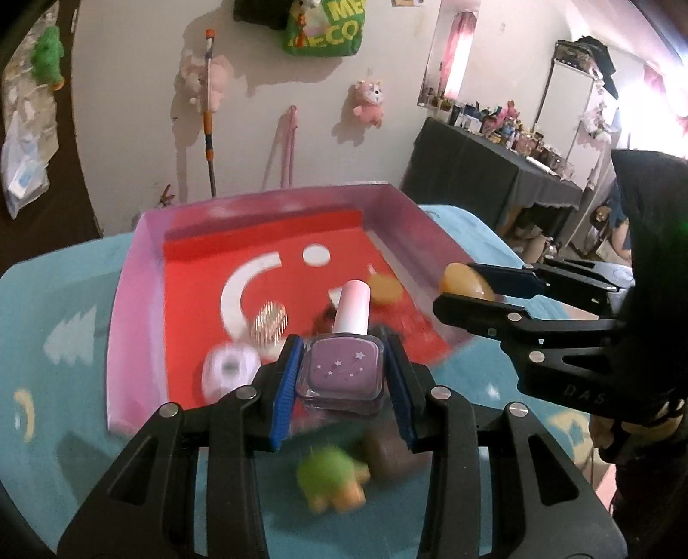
> For this image, determine the depth of the brown case at (387, 454). Answer in a sentence.
It's about 0.150 metres away.
> For this image, determine the depth of pixel (466, 231). Answer in a sentence.
It's about 0.422 metres away.
> For this image, determine the depth of pixel (492, 144). Answer in a sentence.
It's about 1.140 metres away.
> For this image, determine the depth of the pink box at (133, 301). Answer in a sentence.
It's about 0.170 metres away.
> For this image, determine the depth of pixel (384, 244). Answer in a sentence.
It's about 0.350 metres away.
> For this image, determine the depth of the purple nail-polish bottle at (342, 372). Answer in a sentence.
It's about 0.101 metres away.
